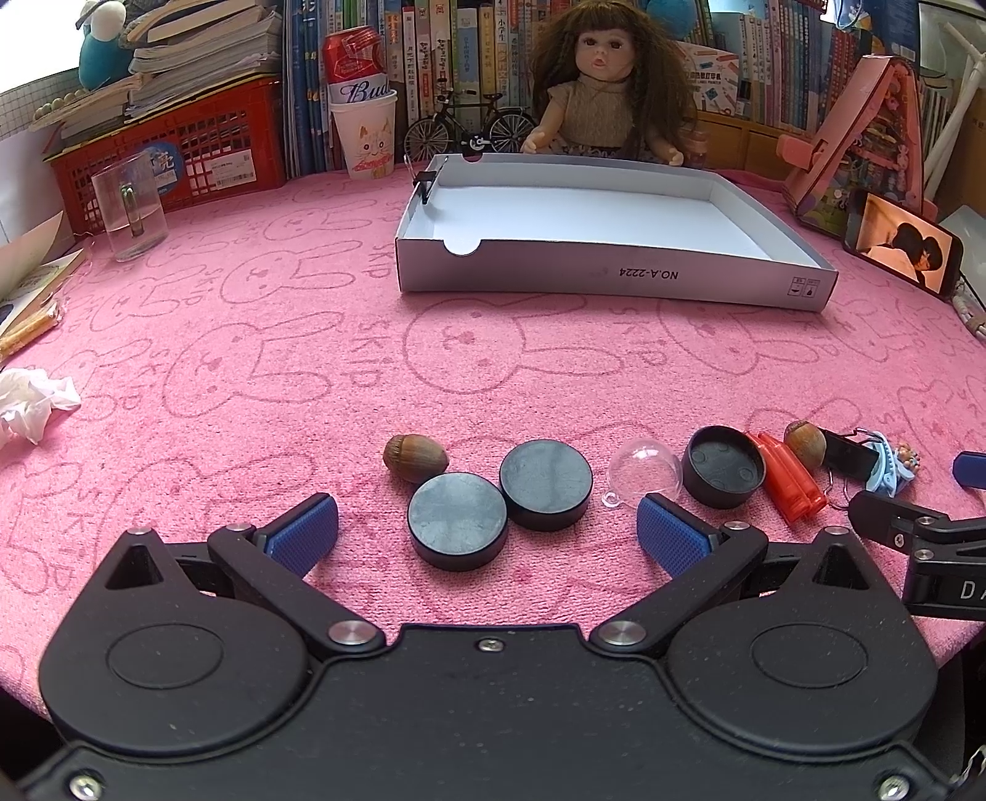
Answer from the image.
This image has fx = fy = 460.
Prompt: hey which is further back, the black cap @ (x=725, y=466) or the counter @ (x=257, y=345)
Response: counter

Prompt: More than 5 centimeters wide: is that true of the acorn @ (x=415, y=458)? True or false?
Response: False

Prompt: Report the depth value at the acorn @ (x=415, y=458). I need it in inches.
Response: 6.3

